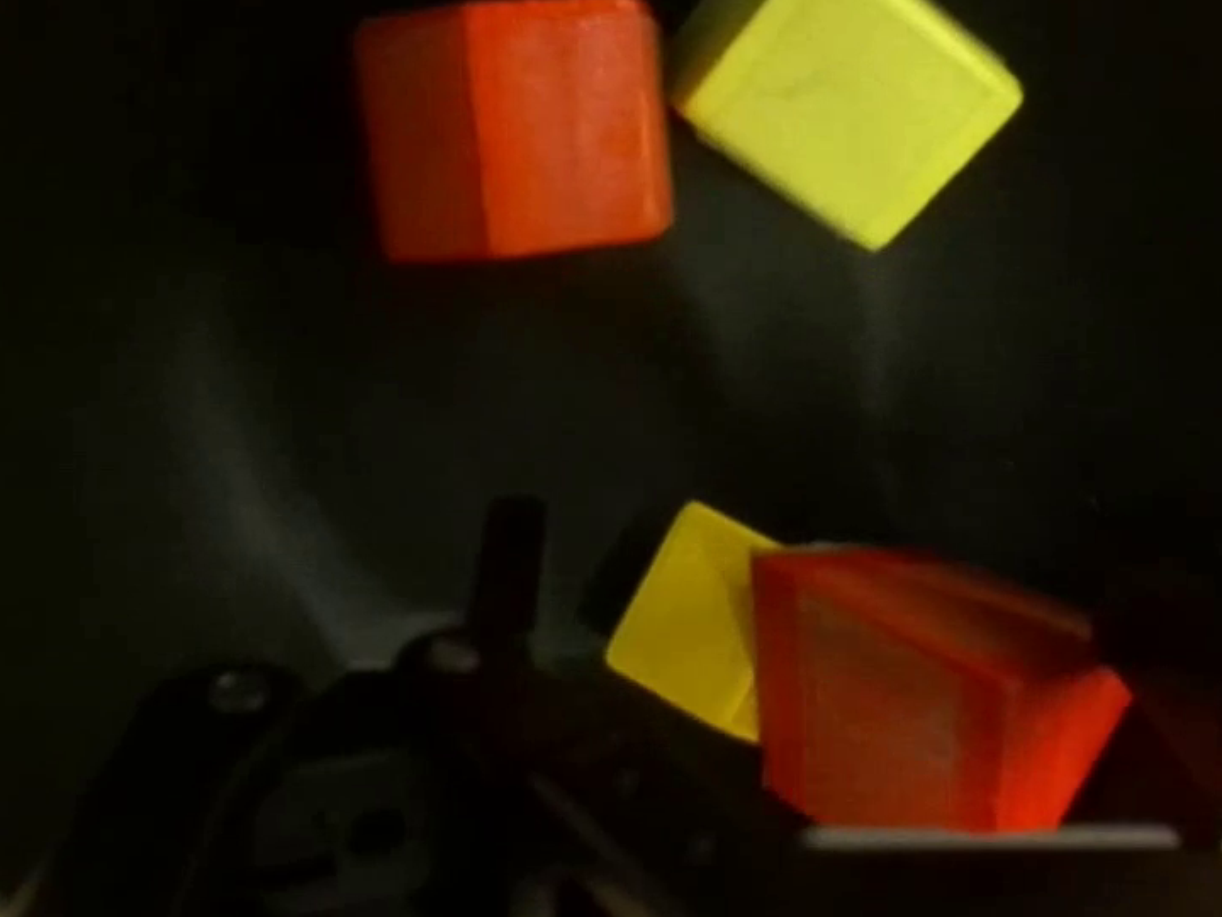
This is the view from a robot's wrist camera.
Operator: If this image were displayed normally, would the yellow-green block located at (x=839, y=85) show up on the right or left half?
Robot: Right
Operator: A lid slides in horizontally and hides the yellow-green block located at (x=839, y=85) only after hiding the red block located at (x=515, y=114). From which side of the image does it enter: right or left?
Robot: Left
